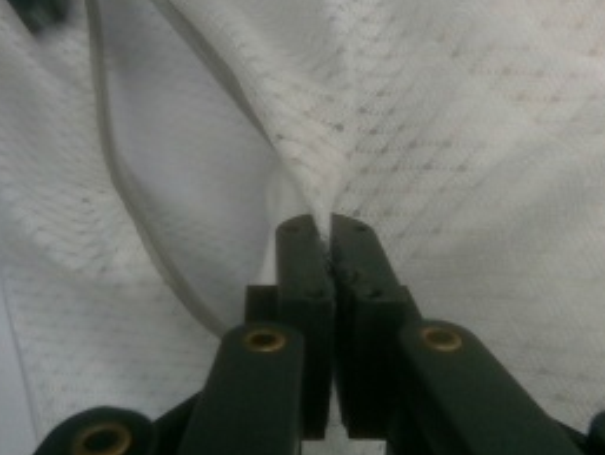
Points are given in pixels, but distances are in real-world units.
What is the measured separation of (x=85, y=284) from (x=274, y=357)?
14.0 cm

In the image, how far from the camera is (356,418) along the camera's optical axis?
0.266 feet

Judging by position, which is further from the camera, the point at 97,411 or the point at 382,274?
the point at 382,274

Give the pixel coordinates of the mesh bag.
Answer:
(537, 116)

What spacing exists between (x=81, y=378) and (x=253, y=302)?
12.3 centimetres

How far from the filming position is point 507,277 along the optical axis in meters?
0.169

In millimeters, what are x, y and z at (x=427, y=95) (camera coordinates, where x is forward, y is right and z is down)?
(174, 42, -44)

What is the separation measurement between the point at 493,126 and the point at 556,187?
0.093ft

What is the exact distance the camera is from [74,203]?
0.632ft

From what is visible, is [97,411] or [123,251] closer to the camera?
[97,411]

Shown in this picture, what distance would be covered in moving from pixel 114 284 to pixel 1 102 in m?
0.089

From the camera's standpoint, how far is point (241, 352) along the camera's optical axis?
69mm

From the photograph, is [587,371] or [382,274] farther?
[587,371]

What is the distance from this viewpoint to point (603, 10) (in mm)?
187

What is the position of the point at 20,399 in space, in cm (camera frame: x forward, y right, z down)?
(18.0, -10.3, 6.2)

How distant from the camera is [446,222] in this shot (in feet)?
0.558

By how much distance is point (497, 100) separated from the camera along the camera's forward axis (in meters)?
0.175

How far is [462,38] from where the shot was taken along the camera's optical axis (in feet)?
0.582
